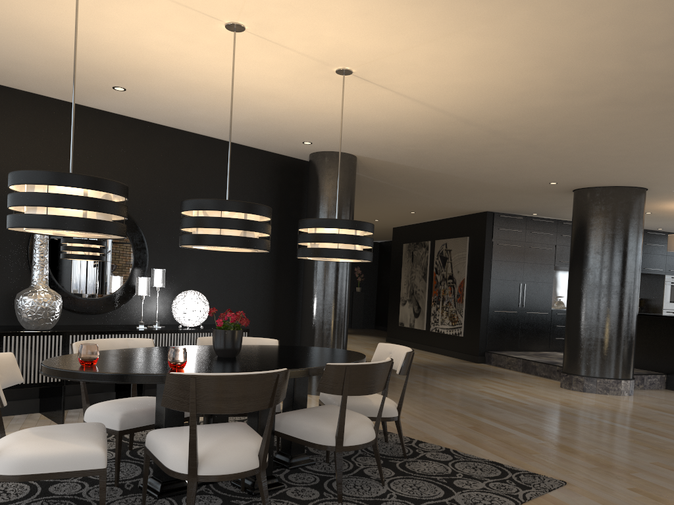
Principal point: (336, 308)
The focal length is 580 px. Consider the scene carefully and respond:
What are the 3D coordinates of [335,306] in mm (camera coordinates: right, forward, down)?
(-18, 6527, -23)

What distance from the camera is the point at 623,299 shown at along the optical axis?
759cm

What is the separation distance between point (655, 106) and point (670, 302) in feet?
29.4

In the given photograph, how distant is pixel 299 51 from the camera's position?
376 cm

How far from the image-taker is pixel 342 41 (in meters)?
3.58

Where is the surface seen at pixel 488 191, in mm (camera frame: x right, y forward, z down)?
(2191, 8391, -1693)

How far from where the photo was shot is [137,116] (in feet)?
17.9

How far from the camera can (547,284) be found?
35.8 ft

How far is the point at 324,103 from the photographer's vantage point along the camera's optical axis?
15.7 ft

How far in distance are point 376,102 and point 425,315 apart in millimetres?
7878

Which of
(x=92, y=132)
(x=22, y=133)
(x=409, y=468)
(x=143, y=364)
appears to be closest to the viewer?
(x=143, y=364)

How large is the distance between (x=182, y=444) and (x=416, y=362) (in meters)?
7.61

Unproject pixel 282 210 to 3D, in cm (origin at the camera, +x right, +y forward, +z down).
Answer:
(-64, 678, -114)

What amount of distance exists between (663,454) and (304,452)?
3.00 m

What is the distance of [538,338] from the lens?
10894 millimetres

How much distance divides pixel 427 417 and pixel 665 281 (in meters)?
8.80

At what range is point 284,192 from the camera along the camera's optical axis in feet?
22.3

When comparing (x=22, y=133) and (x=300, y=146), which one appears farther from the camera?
(x=300, y=146)

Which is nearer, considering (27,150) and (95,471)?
(95,471)

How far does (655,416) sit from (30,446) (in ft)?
20.1

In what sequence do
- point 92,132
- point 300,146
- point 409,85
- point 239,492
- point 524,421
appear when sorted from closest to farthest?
point 239,492 → point 409,85 → point 92,132 → point 524,421 → point 300,146

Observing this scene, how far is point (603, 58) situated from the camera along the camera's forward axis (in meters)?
3.62

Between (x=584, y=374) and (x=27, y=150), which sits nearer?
(x=27, y=150)
